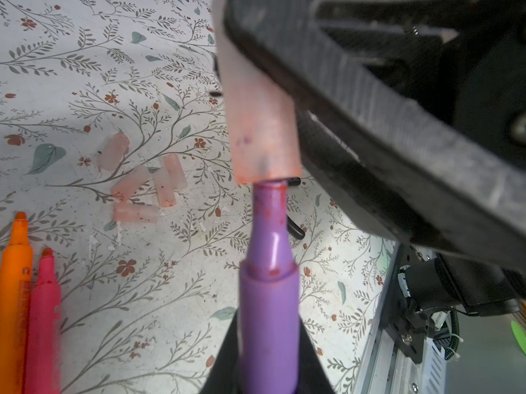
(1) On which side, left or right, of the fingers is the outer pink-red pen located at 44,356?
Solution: left
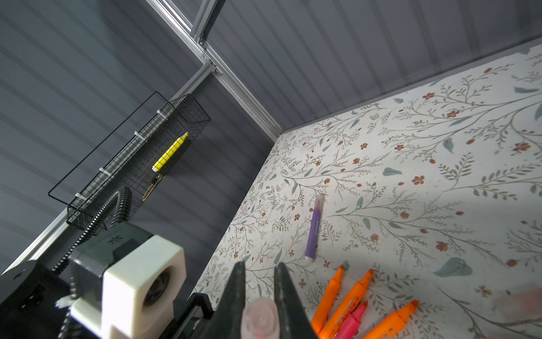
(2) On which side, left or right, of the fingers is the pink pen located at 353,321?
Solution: right
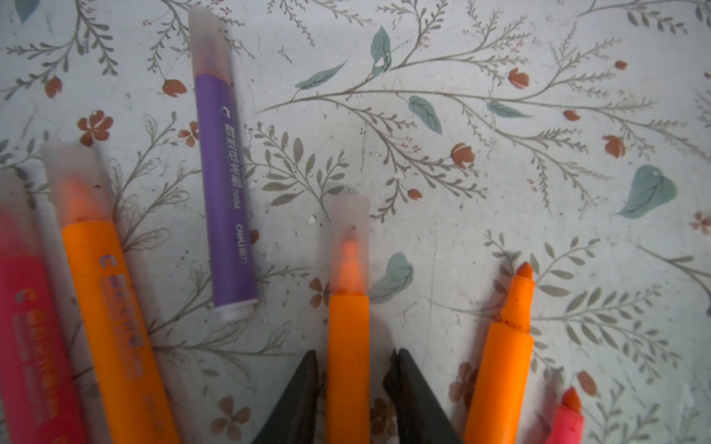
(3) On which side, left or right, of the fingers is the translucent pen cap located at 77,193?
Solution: left
